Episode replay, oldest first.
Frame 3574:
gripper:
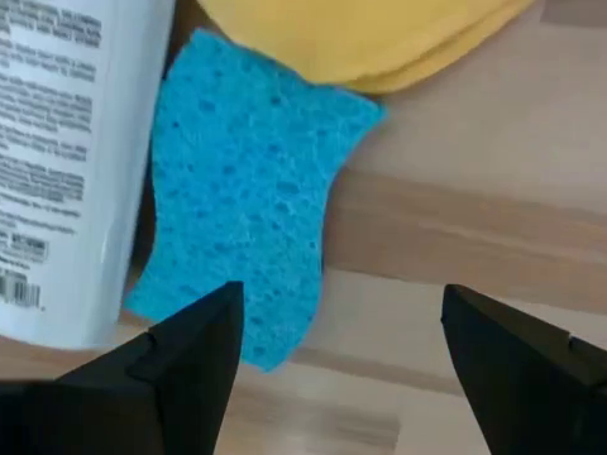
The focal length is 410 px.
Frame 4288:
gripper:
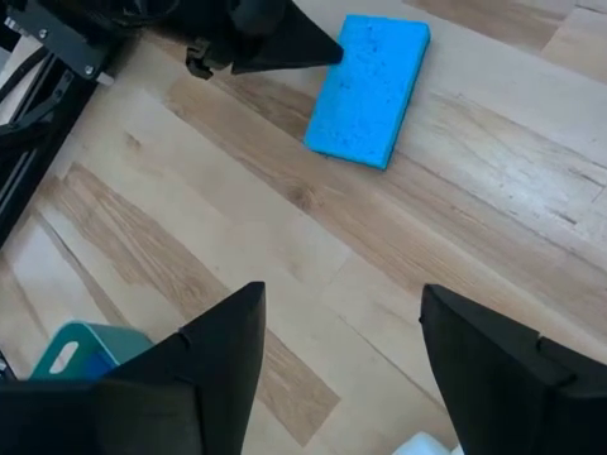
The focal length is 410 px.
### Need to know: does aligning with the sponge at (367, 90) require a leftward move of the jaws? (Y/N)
N.

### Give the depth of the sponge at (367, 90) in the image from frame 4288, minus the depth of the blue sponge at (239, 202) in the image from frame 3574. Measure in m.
0.161

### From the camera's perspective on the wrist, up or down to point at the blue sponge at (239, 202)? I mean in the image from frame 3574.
up

